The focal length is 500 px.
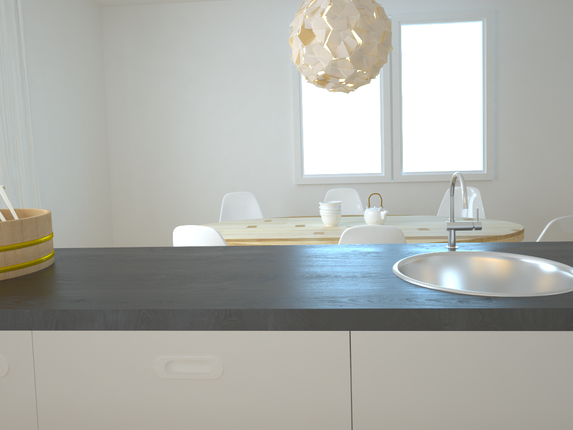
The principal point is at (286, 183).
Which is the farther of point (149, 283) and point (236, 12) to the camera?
point (236, 12)

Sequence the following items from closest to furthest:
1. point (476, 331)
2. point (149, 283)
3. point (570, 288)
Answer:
1. point (476, 331)
2. point (570, 288)
3. point (149, 283)

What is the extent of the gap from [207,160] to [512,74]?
3.03 m

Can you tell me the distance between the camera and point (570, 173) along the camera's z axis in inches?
184

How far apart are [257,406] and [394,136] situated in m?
4.06

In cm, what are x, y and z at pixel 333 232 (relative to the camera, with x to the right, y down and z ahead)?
(29, 30, 304)

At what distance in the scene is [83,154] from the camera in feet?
14.7

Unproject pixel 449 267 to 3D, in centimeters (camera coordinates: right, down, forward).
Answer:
(43, 22, 131)

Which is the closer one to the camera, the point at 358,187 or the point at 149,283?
the point at 149,283

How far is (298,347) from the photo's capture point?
90 cm

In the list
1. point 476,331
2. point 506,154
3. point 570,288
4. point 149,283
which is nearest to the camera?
point 476,331

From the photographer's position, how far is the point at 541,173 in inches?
185

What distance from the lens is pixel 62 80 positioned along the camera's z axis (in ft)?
13.7

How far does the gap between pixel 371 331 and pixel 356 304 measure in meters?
0.05

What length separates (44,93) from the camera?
389 centimetres

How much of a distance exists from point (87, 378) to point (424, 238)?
7.03ft

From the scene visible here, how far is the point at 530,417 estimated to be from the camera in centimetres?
88

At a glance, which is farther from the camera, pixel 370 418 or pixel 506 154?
pixel 506 154

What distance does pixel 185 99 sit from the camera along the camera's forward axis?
193 inches

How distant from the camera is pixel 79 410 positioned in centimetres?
94

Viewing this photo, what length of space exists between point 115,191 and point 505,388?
4.68 metres

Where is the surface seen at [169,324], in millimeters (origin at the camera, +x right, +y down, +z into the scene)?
(-216, 260, 916)

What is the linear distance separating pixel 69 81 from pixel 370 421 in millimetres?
4147
